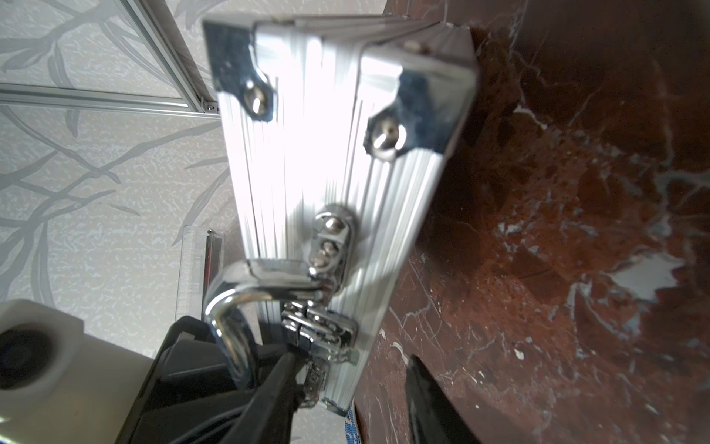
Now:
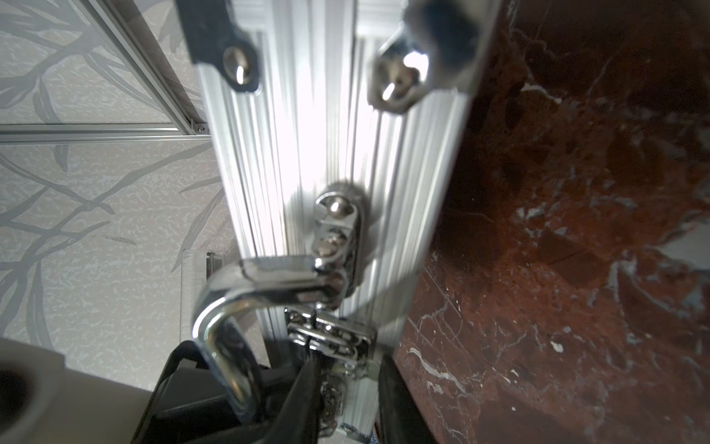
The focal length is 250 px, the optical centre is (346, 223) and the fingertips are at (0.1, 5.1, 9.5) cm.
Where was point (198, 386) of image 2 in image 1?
[198, 356]
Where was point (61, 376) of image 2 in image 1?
[80, 339]
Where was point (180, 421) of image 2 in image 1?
[181, 385]
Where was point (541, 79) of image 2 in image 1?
[531, 104]
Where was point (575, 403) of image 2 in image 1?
[529, 406]
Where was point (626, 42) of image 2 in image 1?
[605, 82]
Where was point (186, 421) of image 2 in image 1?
[186, 384]
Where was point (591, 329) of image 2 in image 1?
[548, 341]
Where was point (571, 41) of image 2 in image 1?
[561, 72]
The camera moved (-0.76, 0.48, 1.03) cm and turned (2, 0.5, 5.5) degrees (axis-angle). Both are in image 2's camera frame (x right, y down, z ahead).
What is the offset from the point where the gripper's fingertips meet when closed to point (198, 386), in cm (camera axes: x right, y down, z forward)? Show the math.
Match in image 1: (198, 356)
Lens distortion: small
Corrected for the turn = (198, 356) rotated by (-2, -0.5, -5.5) degrees = (206, 382)
Shift in x = 206 - 198 = 8 px, too small to triangulate
Estimated depth ≈ 12.1 cm
Right of the camera ≈ -7.2 cm
Down from the camera ≈ 7.4 cm
From the fingertips = (right, down, depth) - fingertips = (-7.2, 7.4, 12.1) - (0.1, 5.1, 9.5) = (-7.3, 2.3, 2.6) cm
Between the fingers? no
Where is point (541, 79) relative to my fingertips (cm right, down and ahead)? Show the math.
Match in image 1: (531, 104)
Lens distortion: small
Corrected for the turn = (531, 104) rotated by (-2, -0.5, -5.5) degrees = (513, 99)
Shift in x = 513 - 541 = -28 px
Pixels from centre = 513 - 346 = 167 px
Depth = (focal length * move right - pixels from centre * move ahead) / shift = (250 * (-0.76) - 167 * 1.03) / (-28) = (-190 - 172.01) / (-28) = -362.01 / (-28) = 12.9 cm
Right of the camera ≈ 10.1 cm
Down from the camera ≈ -6.9 cm
From the fingertips = (right, down, depth) - fingertips = (10.1, -6.9, 12.9) - (0.1, 5.1, 9.5) = (10.0, -12.0, 3.4) cm
Between the fingers? no
